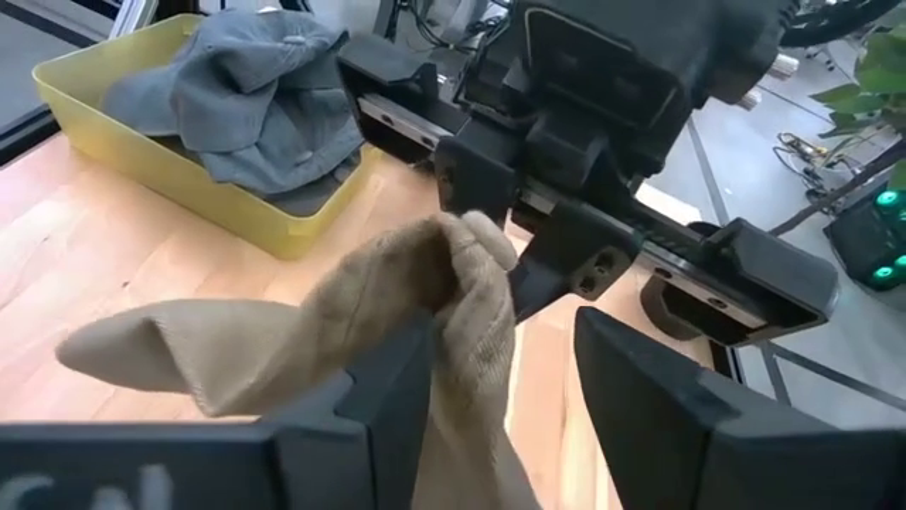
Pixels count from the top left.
The photo places the grey hat at a depth of 34 cm.
Measured left/right from the fingertips, the grey hat sits 16 cm left.
